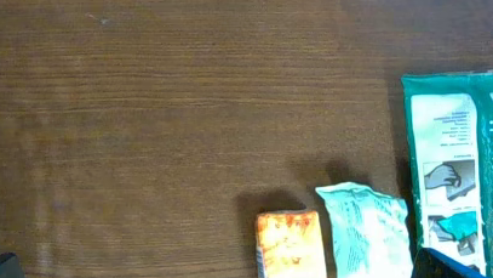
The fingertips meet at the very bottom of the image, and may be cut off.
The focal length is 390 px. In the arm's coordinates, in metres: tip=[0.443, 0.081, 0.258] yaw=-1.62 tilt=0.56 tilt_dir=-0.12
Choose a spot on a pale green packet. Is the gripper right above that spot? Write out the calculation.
Pale green packet: pixel (474, 111)
Spot straight below the gripper: (206, 200)
Offset right in the picture: about 0.247 m
Offset up in the picture: about 0.085 m
Picture right, in the arm's axes = (cos(yaw), sin(yaw)) = (cos(-1.62), sin(-1.62)) = (-0.049, -0.999)
Picture up, in the arm's axes = (-sin(yaw), cos(yaw)) = (0.999, -0.049)
Move = offset right * picture right + offset up * picture up = 0.247 * (-0.049, -0.999) + 0.085 * (0.999, -0.049) = (0.073, -0.251) m
New position = tip + move = (0.443, 0.081) + (0.073, -0.251) = (0.516, -0.170) m
Distance to move = sqrt(0.073^2 + (-0.251)^2) = 0.261 m
Lined up (within 0.02 m)? 0.261 >= 0.02, so no
